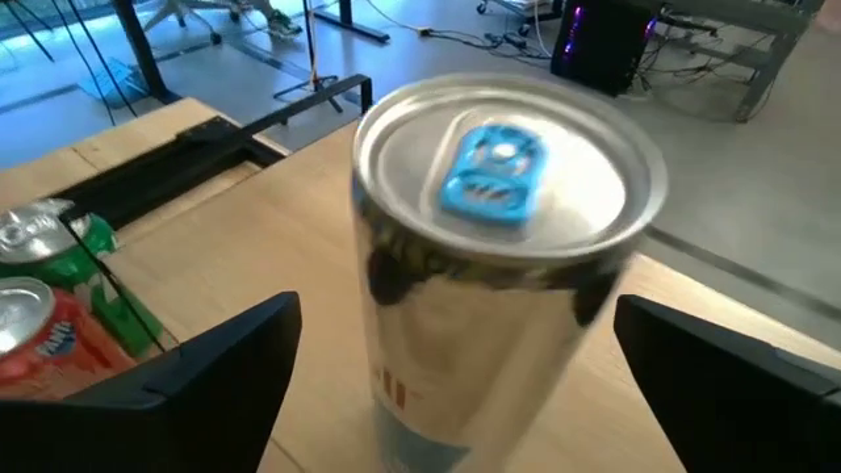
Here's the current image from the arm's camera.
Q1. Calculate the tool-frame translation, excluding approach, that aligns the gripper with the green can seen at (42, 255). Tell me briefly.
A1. You'd move 9.4 in to the left and 1.7 in down.

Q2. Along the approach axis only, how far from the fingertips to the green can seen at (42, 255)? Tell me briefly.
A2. 5.2 in along the approach axis.

